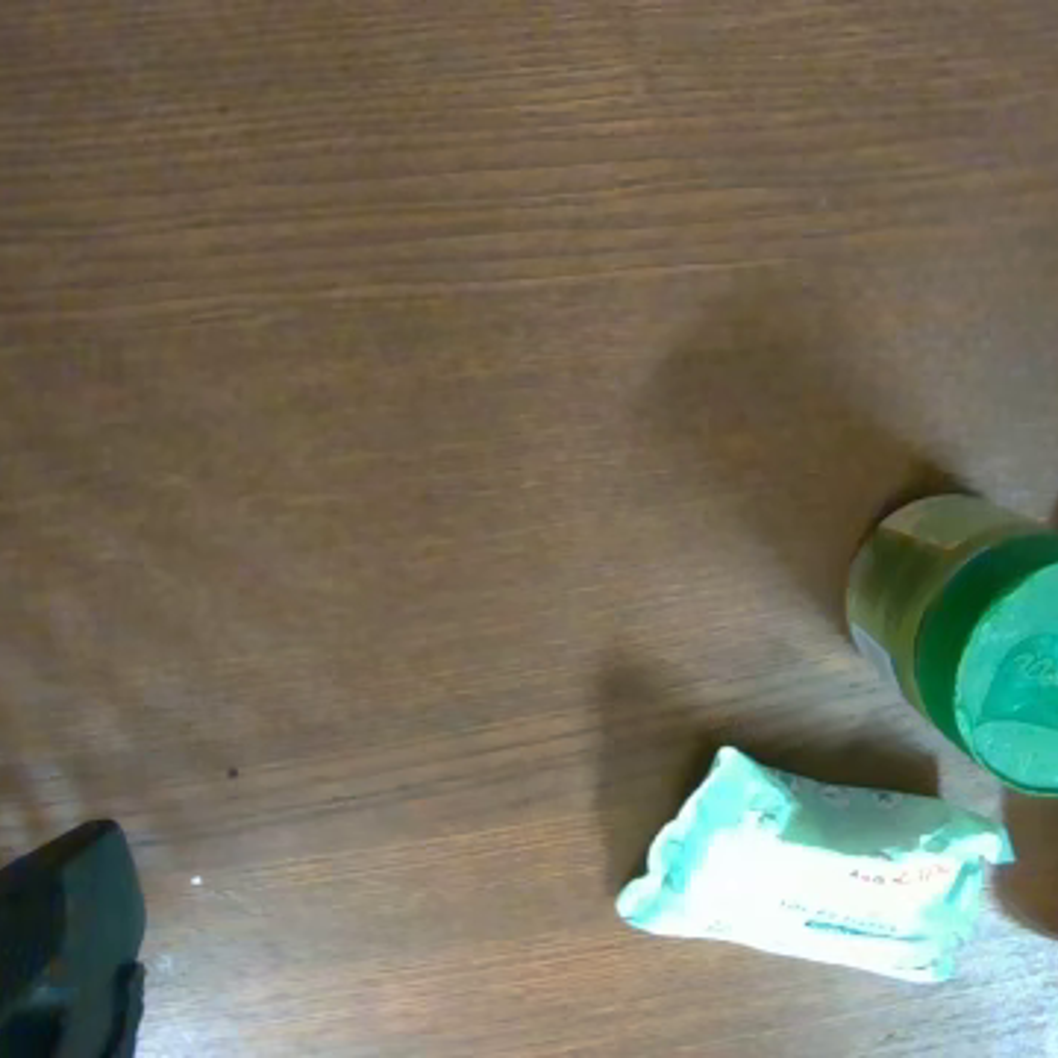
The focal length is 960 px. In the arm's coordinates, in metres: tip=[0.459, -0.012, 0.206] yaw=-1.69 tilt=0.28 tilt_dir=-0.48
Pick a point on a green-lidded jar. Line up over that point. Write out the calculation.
Green-lidded jar: pixel (1021, 633)
Where the gripper would land: (545, 508)
Error right in the picture ~ 0.116 m
Error up in the picture ~ -0.018 m
Picture right, in the arm's axes = (cos(yaw), sin(yaw)) = (cos(-1.69), sin(-1.69)) = (-0.119, -0.993)
Picture up, in the arm's axes = (-sin(yaw), cos(yaw)) = (0.993, -0.119)
Move = error right * picture right + error up * picture up = 0.116 * (-0.119, -0.993) + (-0.018) * (0.993, -0.119) = (-0.032, -0.113) m
Goal = tip + move = (0.459, -0.012) + (-0.032, -0.113) = (0.427, -0.125) m
Distance to move = sqrt((-0.032)**2 + (-0.113)**2) = 0.117 m
Already lined up (within 0.02 m)? 0.117 >= 0.02, so no
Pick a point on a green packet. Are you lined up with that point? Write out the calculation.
Green packet: pixel (806, 868)
Where the gripper would land: (545, 508)
Error right in the picture ~ 0.080 m
Error up in the picture ~ -0.109 m
Picture right, in the arm's axes = (cos(yaw), sin(yaw)) = (cos(-1.69), sin(-1.69)) = (-0.119, -0.993)
Picture up, in the arm's axes = (-sin(yaw), cos(yaw)) = (0.993, -0.119)
Move = error right * picture right + error up * picture up = 0.080 * (-0.119, -0.993) + (-0.109) * (0.993, -0.119) = (-0.118, -0.066) m
Goal = tip + move = (0.459, -0.012) + (-0.118, -0.066) = (0.341, -0.078) m
Distance to move = sqrt((-0.118)**2 + (-0.066)**2) = 0.135 m
Lined up (within 0.02 m)? 0.135 >= 0.02, so no
